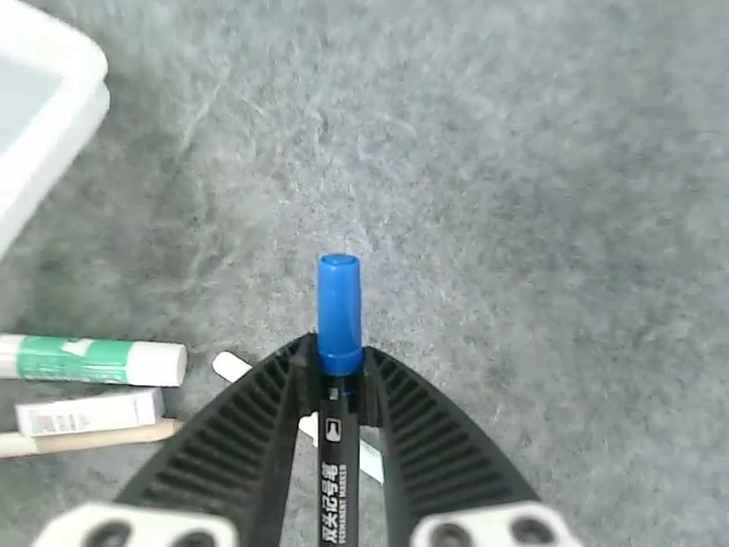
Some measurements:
Query: How far from the spot at pixel 656,460 is the spot at pixel 139,419, in cm?
Result: Measured point to point, the spot at pixel 139,419 and the spot at pixel 656,460 are 26.7cm apart.
Query: Given the spot at pixel 227,310 and the spot at pixel 391,376, return the one closer to the camera.
Result: Weighing the spot at pixel 227,310 against the spot at pixel 391,376 for camera distance, the nearer is the spot at pixel 391,376.
Query: Is the spot at pixel 656,460 less than 20cm out from the lens? Write 1 for yes and 0 for no.
Result: 0
Query: What depth does the camera see the spot at pixel 434,415 at, in cm?
Result: From where the picture was taken, the spot at pixel 434,415 is about 10.6cm away.
